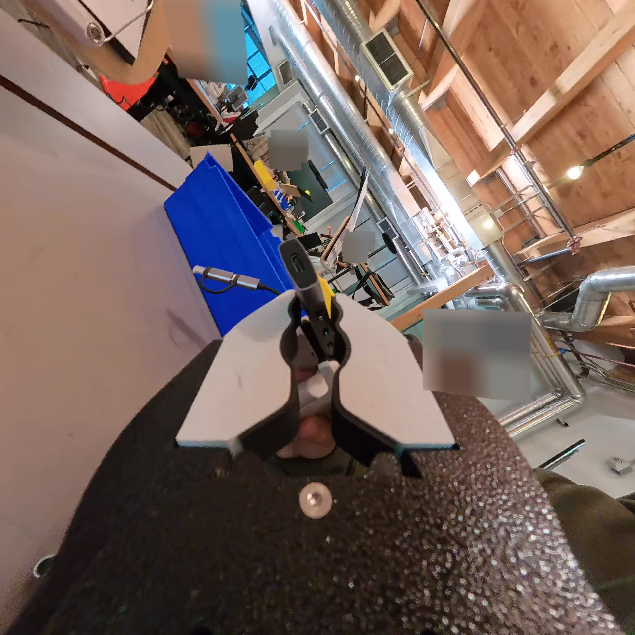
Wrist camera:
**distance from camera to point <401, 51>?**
I'd estimate 379.4 centimeters.

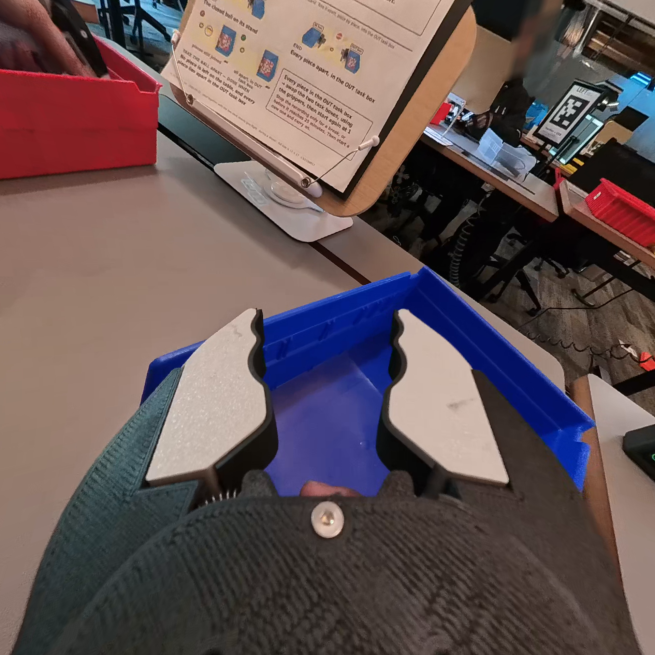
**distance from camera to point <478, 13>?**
I'd estimate 104.7 centimeters.

